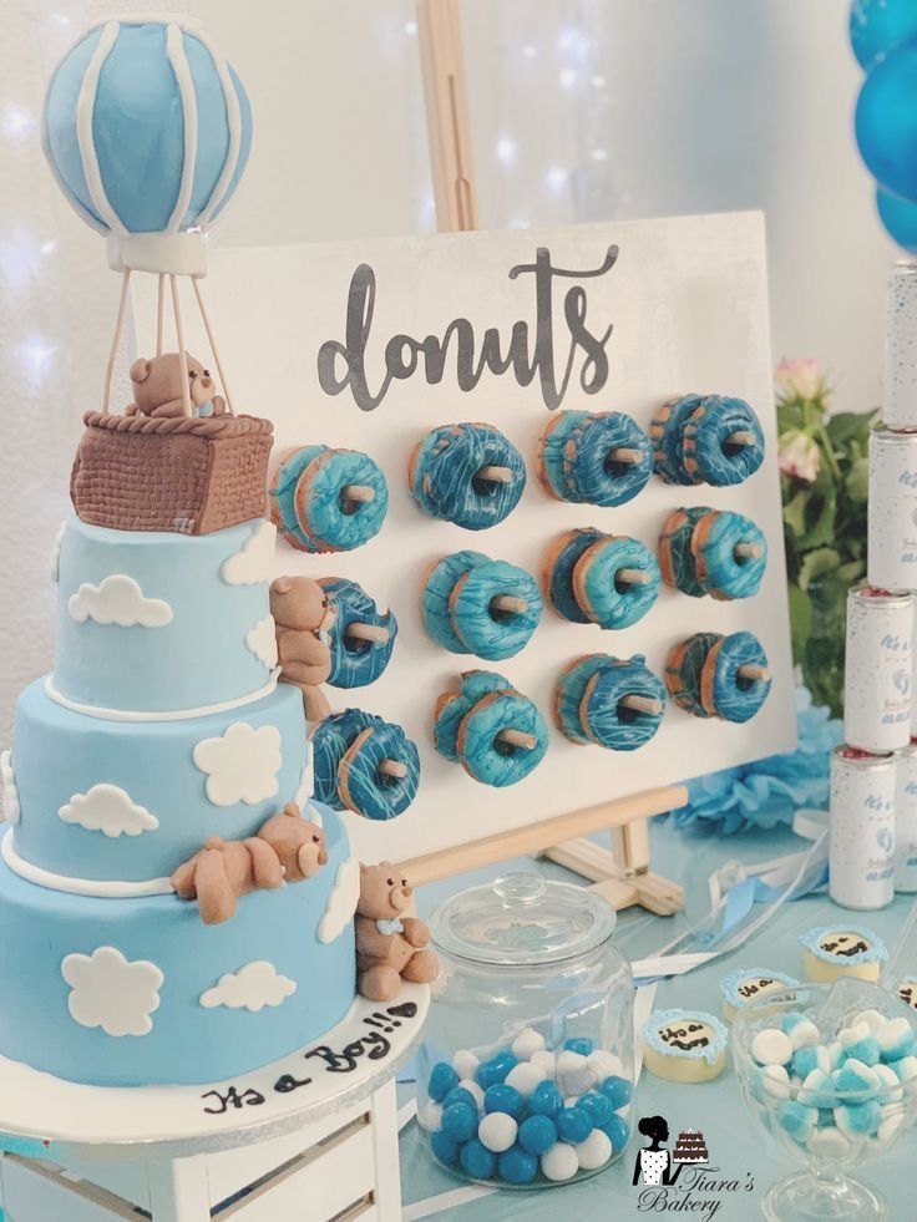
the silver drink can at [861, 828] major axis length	0.13 m
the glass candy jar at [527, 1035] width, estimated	0.15 m
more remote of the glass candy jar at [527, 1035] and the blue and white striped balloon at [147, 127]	The glass candy jar
